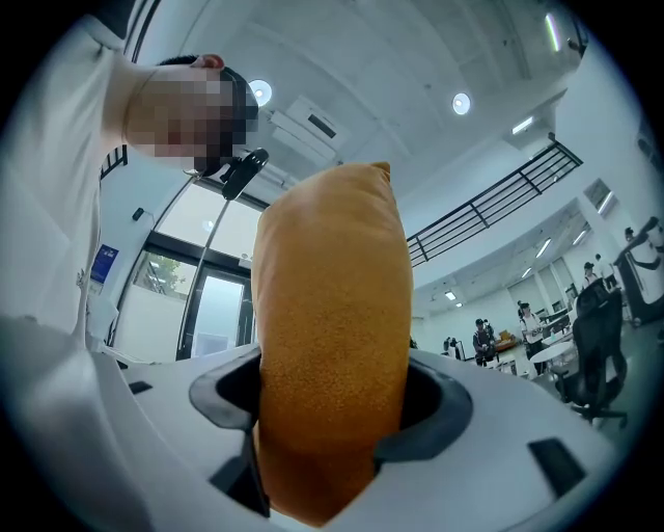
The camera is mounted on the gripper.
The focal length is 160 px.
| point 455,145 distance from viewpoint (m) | 2.93 |
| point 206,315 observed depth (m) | 1.80 |
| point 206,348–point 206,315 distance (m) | 0.45 |
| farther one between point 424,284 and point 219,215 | point 424,284 |
